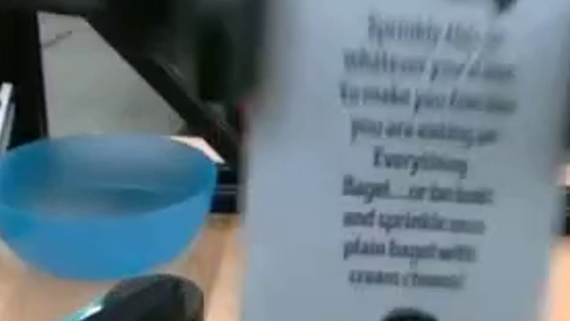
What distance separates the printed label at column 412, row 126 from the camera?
84 mm
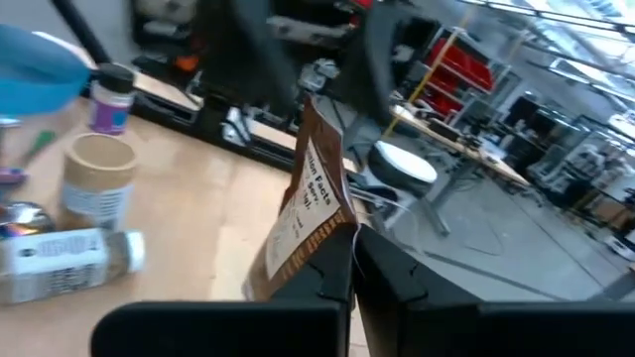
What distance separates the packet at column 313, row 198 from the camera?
118 mm
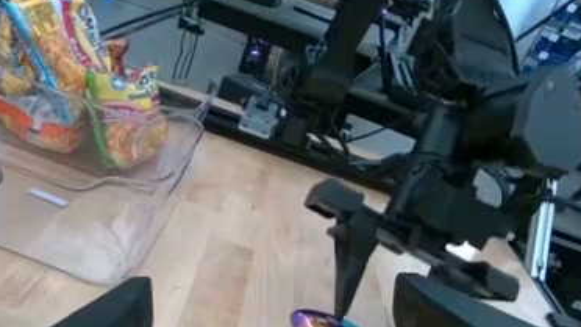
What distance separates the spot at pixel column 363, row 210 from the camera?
416 mm
